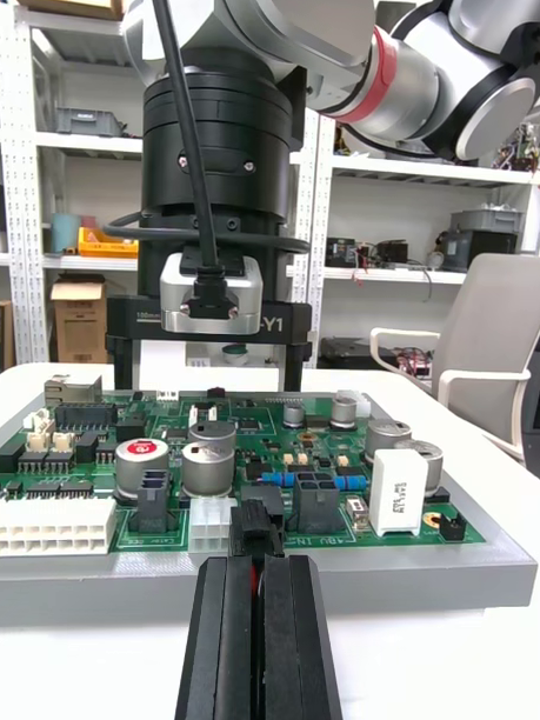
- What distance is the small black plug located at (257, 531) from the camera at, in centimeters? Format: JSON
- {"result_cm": 11.5}
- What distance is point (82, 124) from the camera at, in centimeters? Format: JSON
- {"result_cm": 216.0}
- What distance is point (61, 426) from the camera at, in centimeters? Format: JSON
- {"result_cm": 21.2}
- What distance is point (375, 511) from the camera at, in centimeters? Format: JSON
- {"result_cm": 14.6}
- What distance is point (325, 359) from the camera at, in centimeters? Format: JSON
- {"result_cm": 260.1}
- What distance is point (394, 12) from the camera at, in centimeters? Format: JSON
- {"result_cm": 213.4}
